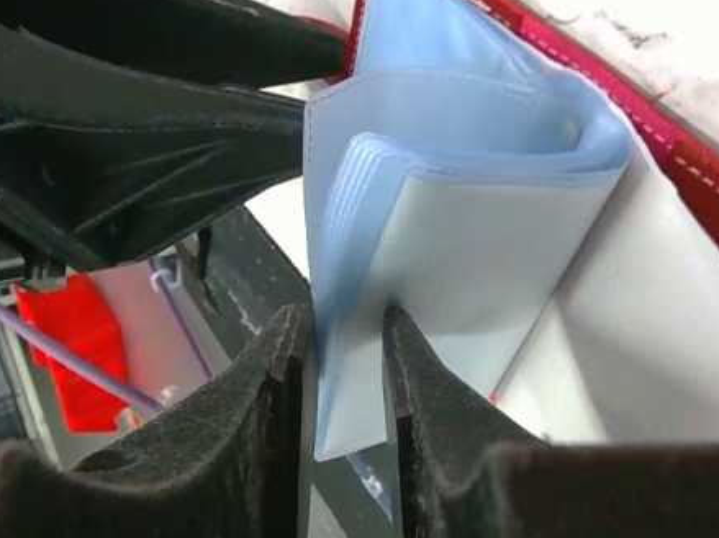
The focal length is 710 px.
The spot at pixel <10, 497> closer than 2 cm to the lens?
No

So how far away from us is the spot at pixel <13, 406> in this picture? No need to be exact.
Maybe 231 cm.

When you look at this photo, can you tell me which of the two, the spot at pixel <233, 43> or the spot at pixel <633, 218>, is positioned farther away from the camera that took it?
the spot at pixel <233, 43>

